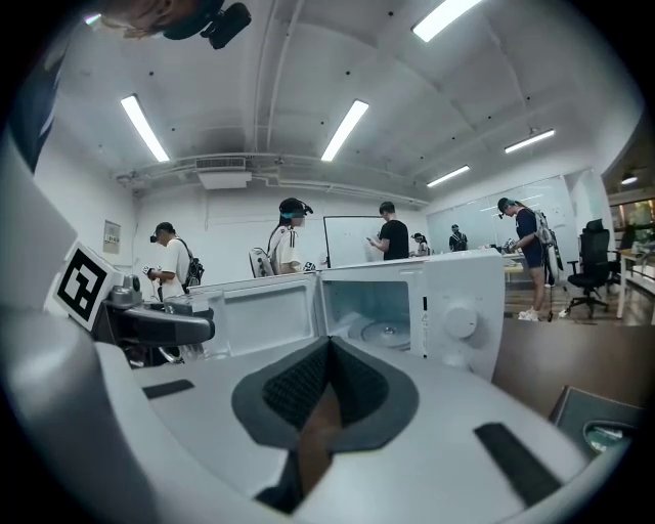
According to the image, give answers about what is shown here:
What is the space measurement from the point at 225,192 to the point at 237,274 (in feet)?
6.086

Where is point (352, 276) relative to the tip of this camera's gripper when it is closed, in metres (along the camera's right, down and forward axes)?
(0.060, -0.017, 0.253)

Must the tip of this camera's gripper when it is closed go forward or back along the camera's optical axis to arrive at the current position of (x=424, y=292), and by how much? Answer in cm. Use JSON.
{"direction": "forward", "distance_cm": 11.3}

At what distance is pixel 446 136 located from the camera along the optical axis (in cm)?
269.8

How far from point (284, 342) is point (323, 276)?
0.763ft

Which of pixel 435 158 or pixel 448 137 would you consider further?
pixel 435 158

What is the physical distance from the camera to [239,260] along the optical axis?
2.990m

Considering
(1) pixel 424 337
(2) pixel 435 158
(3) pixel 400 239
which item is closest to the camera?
(1) pixel 424 337

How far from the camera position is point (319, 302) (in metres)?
0.476

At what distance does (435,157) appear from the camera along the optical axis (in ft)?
11.698

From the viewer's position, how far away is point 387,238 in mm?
2044

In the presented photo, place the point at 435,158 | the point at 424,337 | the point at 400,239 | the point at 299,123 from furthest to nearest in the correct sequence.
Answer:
the point at 435,158
the point at 299,123
the point at 400,239
the point at 424,337

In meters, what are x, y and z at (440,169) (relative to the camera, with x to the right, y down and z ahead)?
(3.625, -3.027, 3.990)

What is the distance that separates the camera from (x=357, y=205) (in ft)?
13.503

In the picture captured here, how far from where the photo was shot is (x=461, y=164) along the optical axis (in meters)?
3.497

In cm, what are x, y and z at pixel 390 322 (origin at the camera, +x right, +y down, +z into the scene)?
(20.1, 20.5, 47.7)

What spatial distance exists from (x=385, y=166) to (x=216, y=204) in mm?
4744

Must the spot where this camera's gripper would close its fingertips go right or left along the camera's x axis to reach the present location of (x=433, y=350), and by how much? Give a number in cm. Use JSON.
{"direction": "right", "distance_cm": 15.6}

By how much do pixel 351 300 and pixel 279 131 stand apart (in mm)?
3504

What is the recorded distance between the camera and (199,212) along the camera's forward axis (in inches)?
105.40

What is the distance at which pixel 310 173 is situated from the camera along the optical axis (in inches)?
132.10

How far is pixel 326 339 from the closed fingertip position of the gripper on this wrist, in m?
0.006

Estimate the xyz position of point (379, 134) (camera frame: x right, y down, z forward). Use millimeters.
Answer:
(1141, -2952, 2909)

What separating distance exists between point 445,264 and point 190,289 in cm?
51.1

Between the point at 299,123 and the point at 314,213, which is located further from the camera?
the point at 314,213

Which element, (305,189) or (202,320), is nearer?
(202,320)

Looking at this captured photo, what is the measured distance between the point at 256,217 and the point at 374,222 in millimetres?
2467
